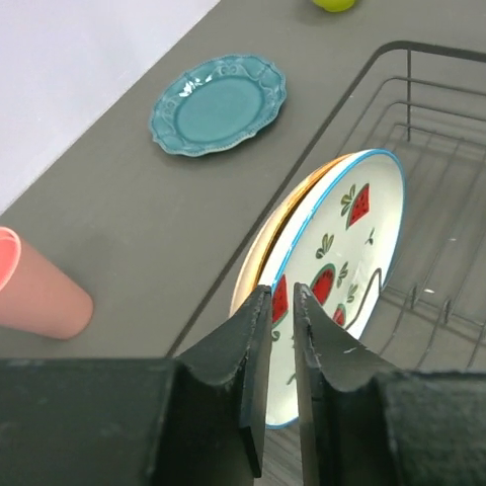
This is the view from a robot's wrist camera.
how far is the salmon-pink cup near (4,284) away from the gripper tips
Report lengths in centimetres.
I'd put it at 30.6 cm.

